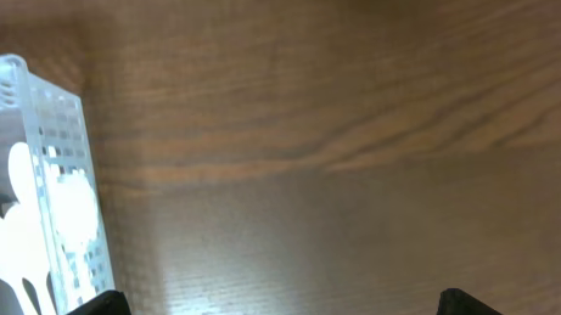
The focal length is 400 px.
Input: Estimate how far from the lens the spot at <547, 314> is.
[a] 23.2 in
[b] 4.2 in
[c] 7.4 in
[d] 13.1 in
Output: d
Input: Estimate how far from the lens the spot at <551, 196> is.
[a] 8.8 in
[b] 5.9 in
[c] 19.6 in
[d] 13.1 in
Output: d
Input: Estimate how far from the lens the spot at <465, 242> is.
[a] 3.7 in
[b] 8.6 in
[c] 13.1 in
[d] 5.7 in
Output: c
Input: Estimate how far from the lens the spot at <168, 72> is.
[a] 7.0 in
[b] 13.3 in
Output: b
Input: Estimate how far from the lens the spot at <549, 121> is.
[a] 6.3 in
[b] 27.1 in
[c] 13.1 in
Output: c
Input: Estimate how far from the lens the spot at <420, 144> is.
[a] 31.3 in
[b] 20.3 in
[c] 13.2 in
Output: c
